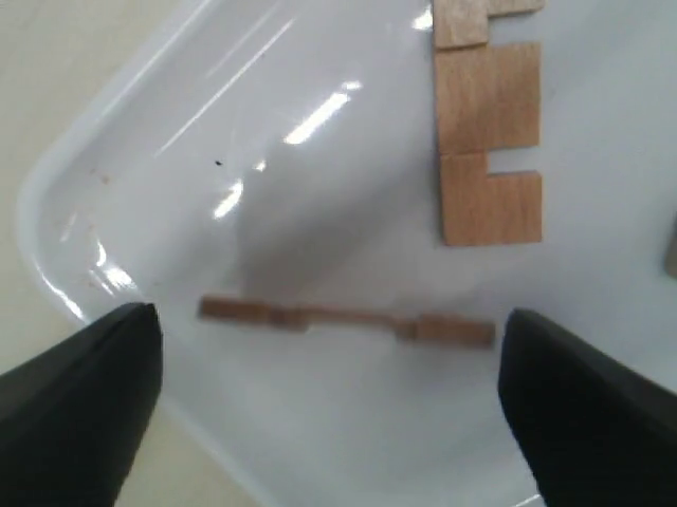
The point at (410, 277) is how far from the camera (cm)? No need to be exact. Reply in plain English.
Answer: From the lens, the point at (410, 277) is about 15 cm away.
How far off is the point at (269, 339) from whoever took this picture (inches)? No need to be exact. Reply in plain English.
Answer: The estimated depth of the point at (269, 339) from the camera is 7 in.
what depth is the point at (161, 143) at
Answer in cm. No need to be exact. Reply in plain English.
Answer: Measured from the camera, the point at (161, 143) is 15 cm away.
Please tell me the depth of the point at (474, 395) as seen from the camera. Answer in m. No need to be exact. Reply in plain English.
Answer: Relative to the camera, the point at (474, 395) sits at a depth of 0.16 m.
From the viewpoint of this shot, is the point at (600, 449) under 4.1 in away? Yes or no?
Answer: Yes
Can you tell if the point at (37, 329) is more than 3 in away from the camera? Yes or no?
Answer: Yes
